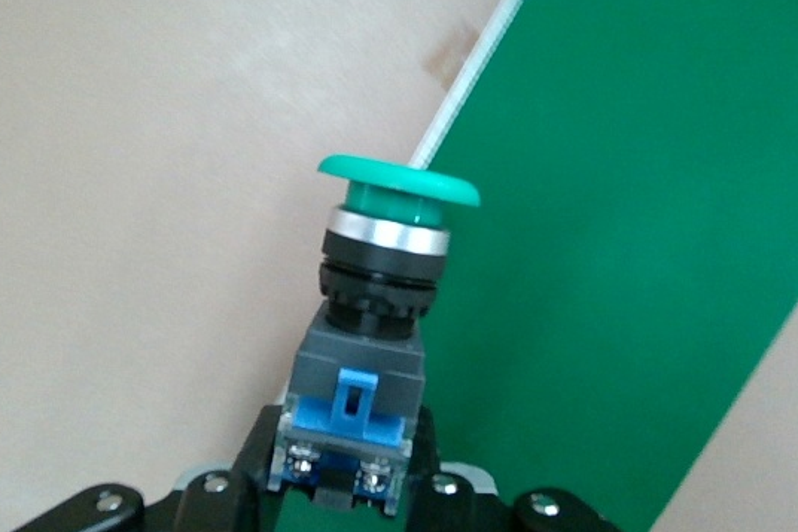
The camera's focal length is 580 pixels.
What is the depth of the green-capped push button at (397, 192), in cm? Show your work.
True size ≈ 1.2 cm
Edges: (392, 219), (403, 165)
Size in pixels = √((403 - 392)² + (219 - 165)²) = 55 px
Distance from the camera = focal length × true size / size in pixels = 580 × 1.2 / 55 = 12.7 cm
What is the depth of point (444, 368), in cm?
20.8
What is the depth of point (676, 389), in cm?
21.2
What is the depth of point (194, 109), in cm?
26.1
